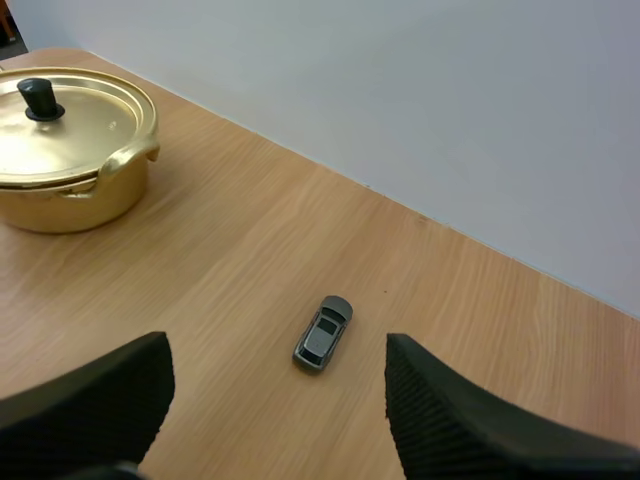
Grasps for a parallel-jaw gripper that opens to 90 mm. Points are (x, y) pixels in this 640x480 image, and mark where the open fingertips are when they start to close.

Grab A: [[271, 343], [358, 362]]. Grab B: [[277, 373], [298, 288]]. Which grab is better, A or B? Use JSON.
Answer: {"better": "A", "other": "slips"}

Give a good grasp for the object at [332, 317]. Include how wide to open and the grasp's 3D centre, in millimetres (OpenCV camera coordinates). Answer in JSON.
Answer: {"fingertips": [[297, 321], [350, 348]], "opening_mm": 47, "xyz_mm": [1, 72, 305]}

